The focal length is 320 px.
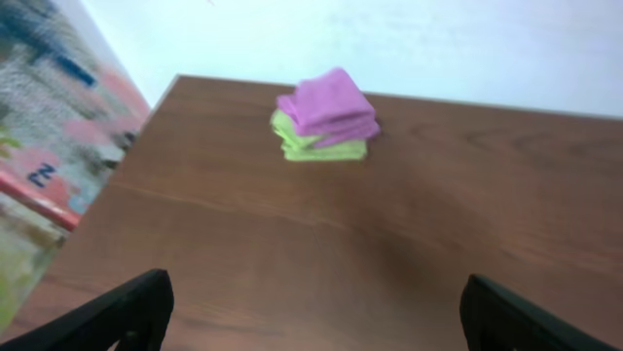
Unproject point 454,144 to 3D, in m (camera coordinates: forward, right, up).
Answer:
(0.637, 0.284, 0.063)

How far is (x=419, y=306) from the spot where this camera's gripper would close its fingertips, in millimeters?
444

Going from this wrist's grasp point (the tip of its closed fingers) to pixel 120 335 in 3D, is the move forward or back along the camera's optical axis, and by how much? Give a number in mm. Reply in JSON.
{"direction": "back", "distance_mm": 22}

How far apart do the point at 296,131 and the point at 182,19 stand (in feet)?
1.469

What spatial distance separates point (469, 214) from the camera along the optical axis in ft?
1.808

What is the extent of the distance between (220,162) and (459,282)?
494 mm

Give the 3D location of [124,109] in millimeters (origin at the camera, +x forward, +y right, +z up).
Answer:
(961, -581, 202)

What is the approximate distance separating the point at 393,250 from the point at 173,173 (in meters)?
0.461

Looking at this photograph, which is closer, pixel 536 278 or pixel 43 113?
pixel 536 278

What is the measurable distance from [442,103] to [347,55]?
24.1cm

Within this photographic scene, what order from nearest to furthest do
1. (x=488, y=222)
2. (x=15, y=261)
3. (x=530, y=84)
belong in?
(x=488, y=222)
(x=530, y=84)
(x=15, y=261)

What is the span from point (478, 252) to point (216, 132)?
1.868ft

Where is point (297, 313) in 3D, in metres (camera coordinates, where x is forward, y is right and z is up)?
(0.484, -0.025, -0.211)

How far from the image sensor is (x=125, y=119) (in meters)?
0.972

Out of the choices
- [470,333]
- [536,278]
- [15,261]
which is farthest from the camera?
[15,261]

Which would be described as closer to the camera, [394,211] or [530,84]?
[394,211]

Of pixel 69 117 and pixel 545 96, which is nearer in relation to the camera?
pixel 545 96

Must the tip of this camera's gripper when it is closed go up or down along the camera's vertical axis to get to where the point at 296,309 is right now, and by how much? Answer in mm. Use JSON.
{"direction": "down", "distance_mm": 173}

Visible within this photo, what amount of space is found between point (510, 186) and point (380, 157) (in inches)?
9.53

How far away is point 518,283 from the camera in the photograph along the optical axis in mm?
482

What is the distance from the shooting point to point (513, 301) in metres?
0.073

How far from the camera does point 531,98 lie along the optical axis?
0.696 meters

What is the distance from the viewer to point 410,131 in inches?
26.22

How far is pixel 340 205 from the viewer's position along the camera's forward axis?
582 mm

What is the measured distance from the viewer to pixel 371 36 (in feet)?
2.206

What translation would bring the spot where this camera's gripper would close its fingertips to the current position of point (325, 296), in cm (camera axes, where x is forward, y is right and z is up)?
(39.9, 1.9, -15.6)

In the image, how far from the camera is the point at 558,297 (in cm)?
46.6
